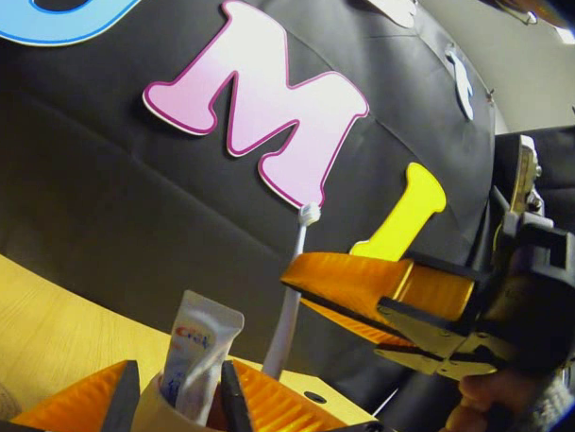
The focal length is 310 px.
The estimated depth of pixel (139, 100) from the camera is 358 millimeters.
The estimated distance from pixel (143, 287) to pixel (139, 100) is 335 millimeters.
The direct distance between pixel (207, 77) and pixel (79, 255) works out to 371 millimeters.
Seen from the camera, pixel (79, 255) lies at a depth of 379 millimeters.
